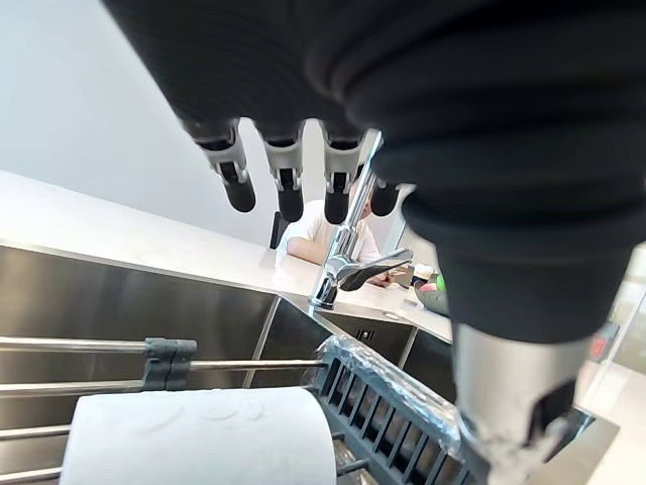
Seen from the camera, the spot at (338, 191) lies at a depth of 184 mm.
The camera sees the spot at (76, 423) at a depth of 103 mm.
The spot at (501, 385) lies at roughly 75 mm from the camera.
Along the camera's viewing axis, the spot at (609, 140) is 49 mm out.
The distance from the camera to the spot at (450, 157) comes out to 55 mm.
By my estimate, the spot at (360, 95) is 60 mm from the camera.
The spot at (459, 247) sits 61 mm from the camera.
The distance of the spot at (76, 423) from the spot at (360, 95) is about 137 mm.
